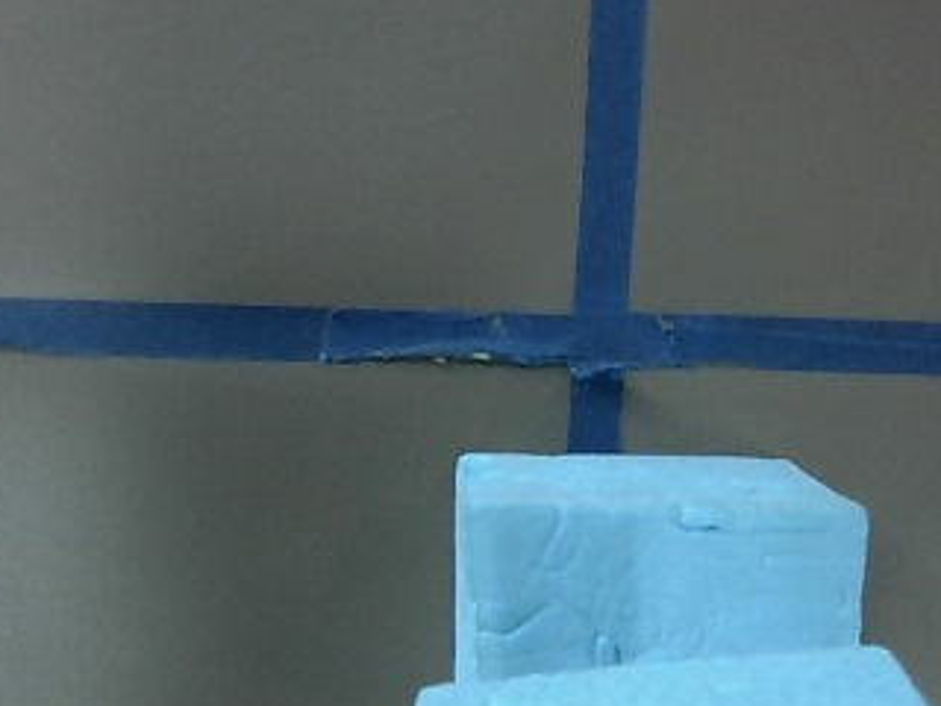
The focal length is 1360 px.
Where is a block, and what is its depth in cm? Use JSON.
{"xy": [598, 560], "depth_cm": 19.8}
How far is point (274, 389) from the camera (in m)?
0.248
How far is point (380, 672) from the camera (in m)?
0.258
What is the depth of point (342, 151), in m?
0.242
